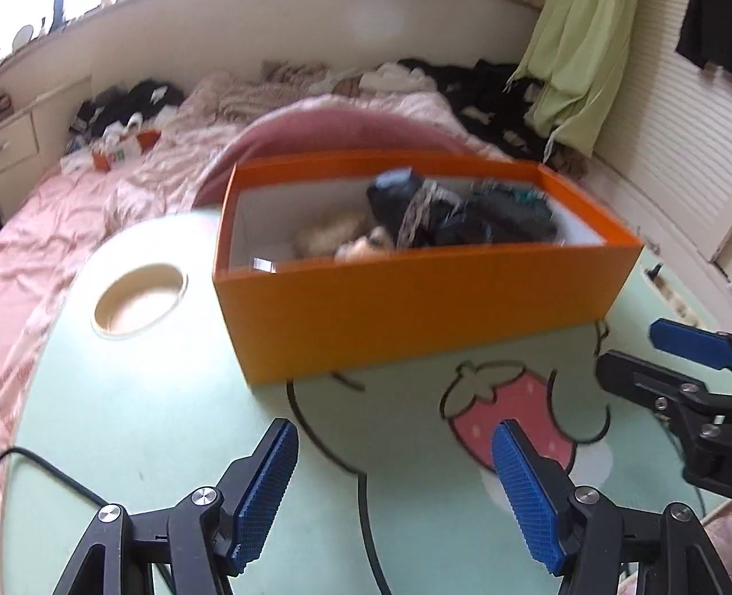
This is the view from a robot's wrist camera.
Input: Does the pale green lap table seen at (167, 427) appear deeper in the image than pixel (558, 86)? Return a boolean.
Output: false
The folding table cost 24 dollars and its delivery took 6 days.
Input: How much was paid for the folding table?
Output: 24 dollars
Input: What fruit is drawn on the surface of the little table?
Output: A strawberry
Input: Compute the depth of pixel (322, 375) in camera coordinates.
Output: 7 inches
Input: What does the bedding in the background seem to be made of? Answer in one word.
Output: Fabric
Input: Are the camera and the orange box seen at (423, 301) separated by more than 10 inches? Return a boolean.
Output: false
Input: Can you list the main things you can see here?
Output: Open box, small table, bed, clothes, green cloth, gripper fingers
